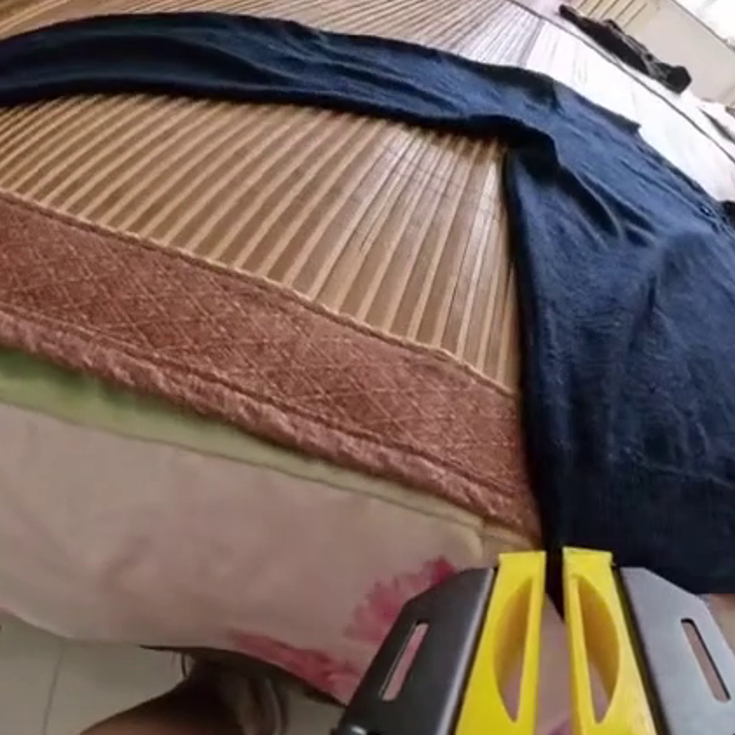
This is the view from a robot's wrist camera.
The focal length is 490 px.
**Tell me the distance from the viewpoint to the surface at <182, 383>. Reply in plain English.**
Estimated at 20.6 centimeters.

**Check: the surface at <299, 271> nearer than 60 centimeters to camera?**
yes

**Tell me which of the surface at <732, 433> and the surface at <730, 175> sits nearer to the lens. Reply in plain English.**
I'd say the surface at <732, 433>.

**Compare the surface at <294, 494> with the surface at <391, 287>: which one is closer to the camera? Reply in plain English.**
The surface at <294, 494> is closer to the camera.

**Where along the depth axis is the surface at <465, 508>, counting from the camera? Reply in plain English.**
Depth: 21.3 centimeters.

